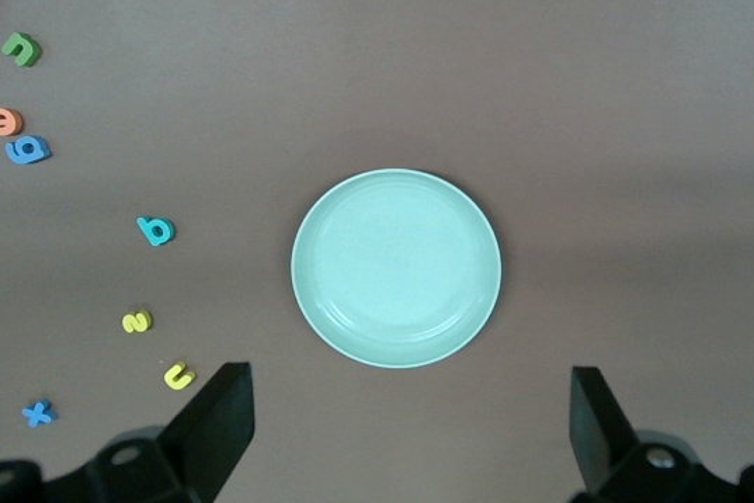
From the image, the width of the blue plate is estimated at one hundred ninety-eight millimetres.
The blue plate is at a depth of five hundred thirty-five millimetres.
